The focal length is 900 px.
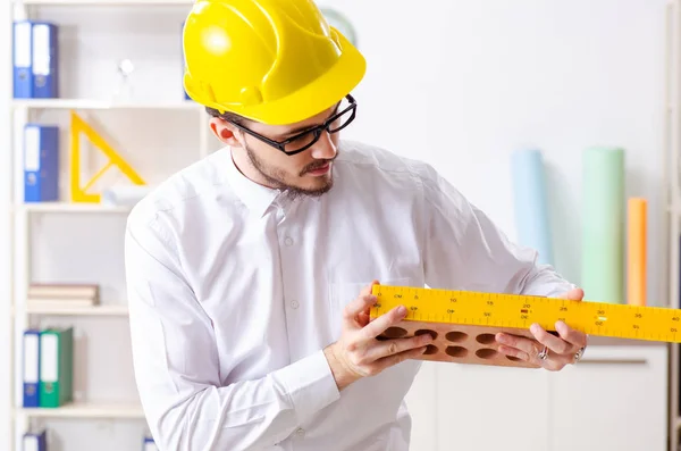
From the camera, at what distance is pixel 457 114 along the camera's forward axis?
361 cm

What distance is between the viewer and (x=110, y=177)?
364cm

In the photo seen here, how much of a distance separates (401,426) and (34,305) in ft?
7.18

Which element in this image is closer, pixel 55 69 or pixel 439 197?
pixel 439 197

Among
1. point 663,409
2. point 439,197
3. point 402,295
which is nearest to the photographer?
point 402,295

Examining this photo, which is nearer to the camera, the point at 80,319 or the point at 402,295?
the point at 402,295

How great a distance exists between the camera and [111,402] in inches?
146

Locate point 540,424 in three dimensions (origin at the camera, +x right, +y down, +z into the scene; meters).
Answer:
(0.71, 0.71, 3.21)

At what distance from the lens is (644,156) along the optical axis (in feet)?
11.7

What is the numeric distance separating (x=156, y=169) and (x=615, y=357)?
1922 mm

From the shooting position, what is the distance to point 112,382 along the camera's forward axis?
3.73 metres

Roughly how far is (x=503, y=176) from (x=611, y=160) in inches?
17.5

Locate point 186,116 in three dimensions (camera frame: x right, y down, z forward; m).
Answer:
(-0.62, -0.44, 3.65)

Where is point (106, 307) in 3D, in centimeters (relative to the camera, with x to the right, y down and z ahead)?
(-91, 32, 351)

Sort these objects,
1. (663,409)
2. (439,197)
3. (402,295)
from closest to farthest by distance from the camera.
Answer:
(402,295)
(439,197)
(663,409)

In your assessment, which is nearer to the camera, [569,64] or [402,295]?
[402,295]

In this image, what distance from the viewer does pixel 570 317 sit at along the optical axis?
4.92 feet

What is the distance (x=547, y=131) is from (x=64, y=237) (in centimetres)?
201

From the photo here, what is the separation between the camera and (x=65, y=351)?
355 cm

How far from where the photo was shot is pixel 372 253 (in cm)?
172

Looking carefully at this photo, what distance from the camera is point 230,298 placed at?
1.65 metres

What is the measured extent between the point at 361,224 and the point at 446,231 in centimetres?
18

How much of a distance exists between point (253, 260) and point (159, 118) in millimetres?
2128
